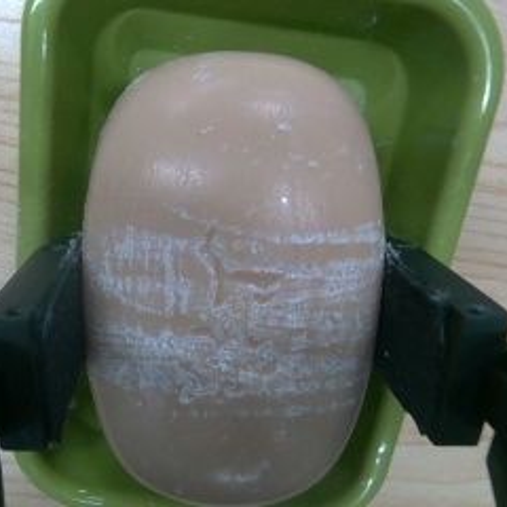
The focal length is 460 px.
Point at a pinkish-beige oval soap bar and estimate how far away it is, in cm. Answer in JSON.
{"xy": [233, 218], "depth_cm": 6.9}
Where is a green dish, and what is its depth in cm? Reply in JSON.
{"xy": [410, 53], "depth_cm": 10.7}
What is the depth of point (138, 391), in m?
0.076
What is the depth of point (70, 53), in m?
0.093
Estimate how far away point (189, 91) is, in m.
0.070
